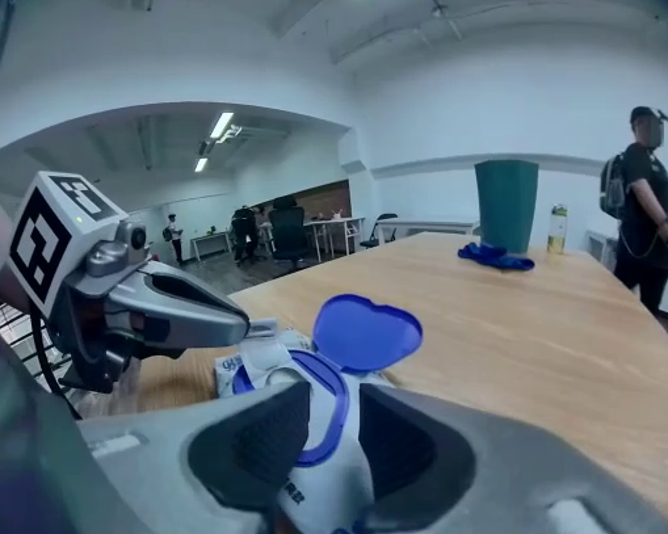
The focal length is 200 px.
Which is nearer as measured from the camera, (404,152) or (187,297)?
(187,297)

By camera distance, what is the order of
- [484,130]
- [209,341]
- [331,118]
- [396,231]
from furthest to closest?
[396,231], [331,118], [484,130], [209,341]

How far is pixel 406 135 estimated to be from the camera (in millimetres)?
2323

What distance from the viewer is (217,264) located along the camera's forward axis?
14.842 ft

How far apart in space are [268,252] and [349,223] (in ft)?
8.982

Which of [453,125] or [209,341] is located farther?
[453,125]

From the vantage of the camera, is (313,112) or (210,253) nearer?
(313,112)

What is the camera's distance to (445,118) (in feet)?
6.296

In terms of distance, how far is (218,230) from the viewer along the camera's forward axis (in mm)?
5753

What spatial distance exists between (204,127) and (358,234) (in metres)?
4.051

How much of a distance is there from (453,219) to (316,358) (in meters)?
1.979

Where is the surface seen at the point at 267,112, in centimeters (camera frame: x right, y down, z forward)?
(-73.2, -171.6, 185.1)

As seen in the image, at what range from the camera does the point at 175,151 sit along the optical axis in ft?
13.062

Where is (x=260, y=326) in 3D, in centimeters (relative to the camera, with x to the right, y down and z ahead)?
(-6.9, 5.5, 17.4)

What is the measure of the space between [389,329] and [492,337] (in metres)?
0.148

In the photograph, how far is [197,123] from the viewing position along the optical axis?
3.145 m

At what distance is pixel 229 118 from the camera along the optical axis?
277.7cm

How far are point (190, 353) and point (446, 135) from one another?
2911 millimetres

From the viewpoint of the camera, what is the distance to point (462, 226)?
4.875 ft

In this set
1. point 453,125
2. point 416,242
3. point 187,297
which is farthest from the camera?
point 453,125

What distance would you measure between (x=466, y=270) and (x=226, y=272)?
414.1 centimetres

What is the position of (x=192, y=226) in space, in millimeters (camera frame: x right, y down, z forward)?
(-4235, -1288, 5210)

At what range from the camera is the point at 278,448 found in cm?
6.7
